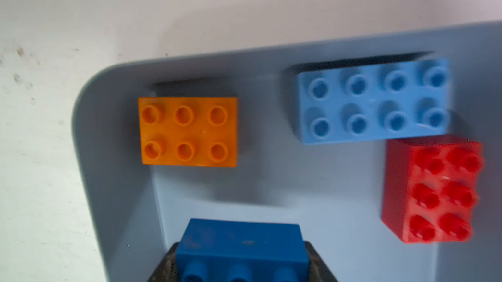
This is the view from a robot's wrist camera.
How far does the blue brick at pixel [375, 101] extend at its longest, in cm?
Around 6.5 centimetres.
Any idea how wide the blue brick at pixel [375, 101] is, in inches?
Around 1.2 inches.
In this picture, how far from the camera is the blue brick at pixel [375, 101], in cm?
Around 9.8 centimetres.
